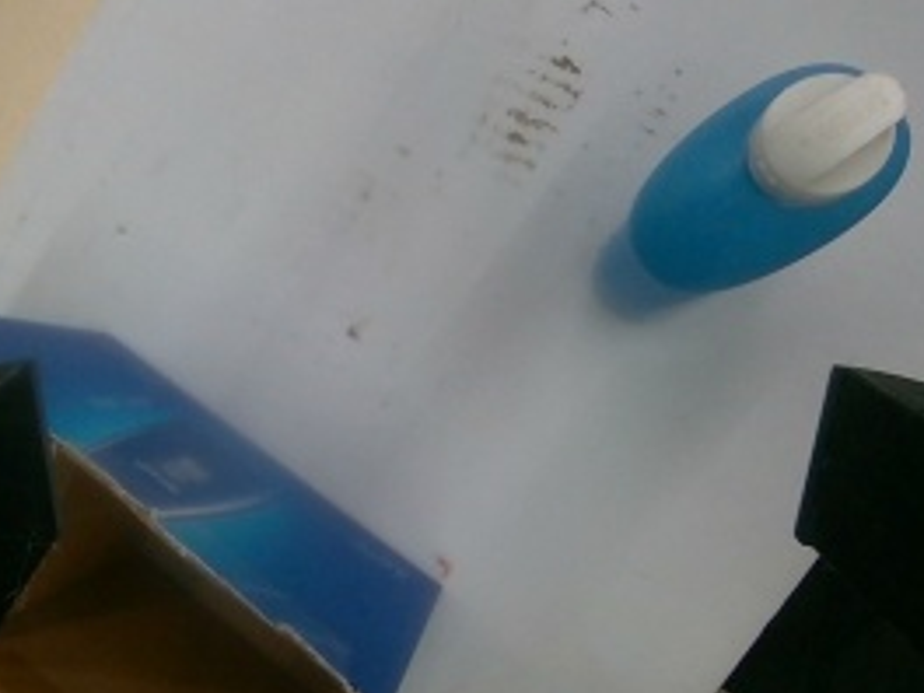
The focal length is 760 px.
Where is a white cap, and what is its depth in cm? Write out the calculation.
Pixel: (820, 145)
Opposite edges: (827, 75), (827, 201)
Size in pixels = 201 − 75 = 126 px
Actual size ≈ 3.3 cm
Distance from the camera = focal length × actual size / size in pixels = 760 × 3.3 / 126 = 19.9 cm
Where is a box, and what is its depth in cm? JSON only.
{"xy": [197, 656], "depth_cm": 41.1}
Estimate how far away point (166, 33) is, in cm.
45.1
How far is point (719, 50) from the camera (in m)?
0.382
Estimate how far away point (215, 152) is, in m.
0.443
